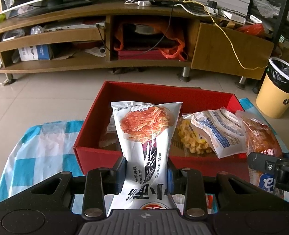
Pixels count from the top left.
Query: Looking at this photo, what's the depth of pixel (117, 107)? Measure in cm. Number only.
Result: 16.7
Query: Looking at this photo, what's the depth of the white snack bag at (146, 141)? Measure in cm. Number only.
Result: 14.0
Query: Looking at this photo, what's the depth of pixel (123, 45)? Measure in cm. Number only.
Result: 77.6
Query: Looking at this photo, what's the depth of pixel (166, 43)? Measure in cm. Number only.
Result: 79.1
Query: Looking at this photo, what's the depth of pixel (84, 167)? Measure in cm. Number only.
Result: 23.5
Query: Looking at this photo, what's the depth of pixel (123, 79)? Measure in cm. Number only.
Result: 92.4
